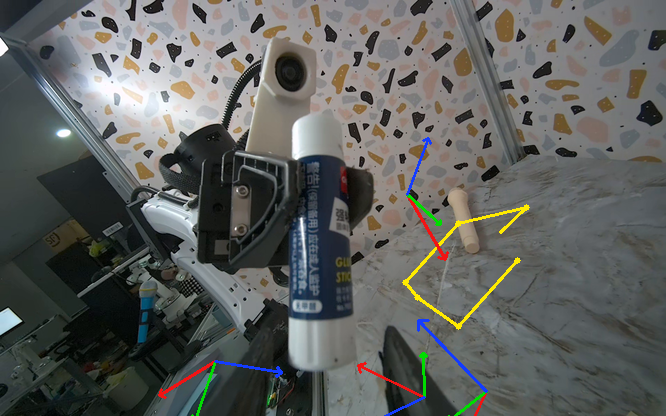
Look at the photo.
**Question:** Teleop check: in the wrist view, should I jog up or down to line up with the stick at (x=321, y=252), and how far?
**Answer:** Roughly 1.4 in up.

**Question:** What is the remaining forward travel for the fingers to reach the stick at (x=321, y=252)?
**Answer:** Roughly 0.3 in.

